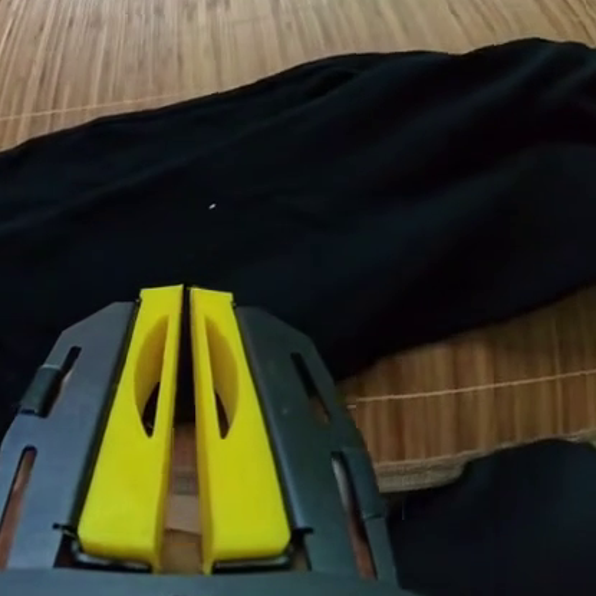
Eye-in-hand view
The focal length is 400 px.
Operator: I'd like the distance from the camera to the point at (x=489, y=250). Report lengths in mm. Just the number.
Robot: 224
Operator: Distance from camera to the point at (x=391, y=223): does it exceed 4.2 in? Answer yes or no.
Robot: Yes
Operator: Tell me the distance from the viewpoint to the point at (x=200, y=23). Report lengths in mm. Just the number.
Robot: 284
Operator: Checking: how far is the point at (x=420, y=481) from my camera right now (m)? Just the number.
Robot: 0.204
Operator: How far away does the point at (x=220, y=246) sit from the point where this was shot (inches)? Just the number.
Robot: 8.8
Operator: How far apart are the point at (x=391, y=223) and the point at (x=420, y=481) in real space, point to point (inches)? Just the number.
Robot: 5.4
